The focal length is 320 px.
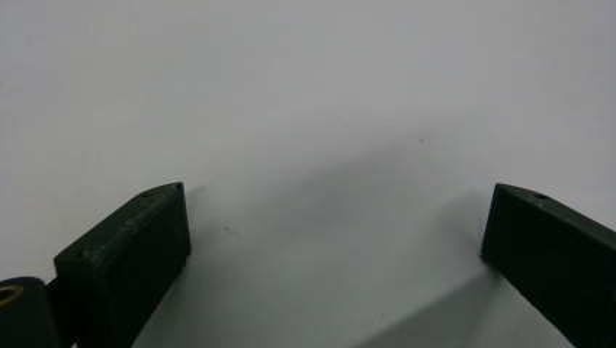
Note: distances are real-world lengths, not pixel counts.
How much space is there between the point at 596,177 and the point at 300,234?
10.7 centimetres

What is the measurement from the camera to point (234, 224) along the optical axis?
10.7cm

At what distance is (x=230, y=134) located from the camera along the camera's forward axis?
4.83 inches

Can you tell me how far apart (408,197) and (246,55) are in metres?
0.093

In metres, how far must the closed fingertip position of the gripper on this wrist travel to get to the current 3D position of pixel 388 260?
0.029

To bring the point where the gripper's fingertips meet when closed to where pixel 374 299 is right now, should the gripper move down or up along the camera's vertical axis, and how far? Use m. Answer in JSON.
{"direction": "down", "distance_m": 0.031}

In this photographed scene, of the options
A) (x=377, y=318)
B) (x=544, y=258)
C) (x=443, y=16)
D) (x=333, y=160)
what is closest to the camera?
(x=544, y=258)

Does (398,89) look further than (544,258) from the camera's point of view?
Yes

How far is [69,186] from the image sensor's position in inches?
4.49

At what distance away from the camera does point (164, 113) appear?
0.128 meters

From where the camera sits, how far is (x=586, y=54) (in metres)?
0.137

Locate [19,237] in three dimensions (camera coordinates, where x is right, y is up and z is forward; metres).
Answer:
(-0.098, -0.021, 0.106)

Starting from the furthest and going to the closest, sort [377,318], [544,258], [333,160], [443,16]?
[443,16]
[333,160]
[377,318]
[544,258]

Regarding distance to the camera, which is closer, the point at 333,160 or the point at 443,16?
the point at 333,160

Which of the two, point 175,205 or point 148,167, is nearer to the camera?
point 175,205

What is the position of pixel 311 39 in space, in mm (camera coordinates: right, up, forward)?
(2, 62, 145)

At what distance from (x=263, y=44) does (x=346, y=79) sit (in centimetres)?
4.3

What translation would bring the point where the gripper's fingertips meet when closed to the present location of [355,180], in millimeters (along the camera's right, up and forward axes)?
(7, 5, -1)

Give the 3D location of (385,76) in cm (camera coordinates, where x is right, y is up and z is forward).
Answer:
(3.3, 4.2, 13.4)

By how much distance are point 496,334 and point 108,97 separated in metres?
0.164

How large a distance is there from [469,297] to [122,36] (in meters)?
0.179

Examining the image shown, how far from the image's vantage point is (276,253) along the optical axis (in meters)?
0.102

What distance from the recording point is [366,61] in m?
0.138

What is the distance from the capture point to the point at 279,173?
115 millimetres

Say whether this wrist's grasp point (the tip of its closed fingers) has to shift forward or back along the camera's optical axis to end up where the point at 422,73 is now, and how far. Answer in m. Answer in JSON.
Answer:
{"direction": "forward", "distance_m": 0.021}

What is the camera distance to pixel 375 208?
10.8 centimetres

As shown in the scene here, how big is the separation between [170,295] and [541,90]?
6.27 inches
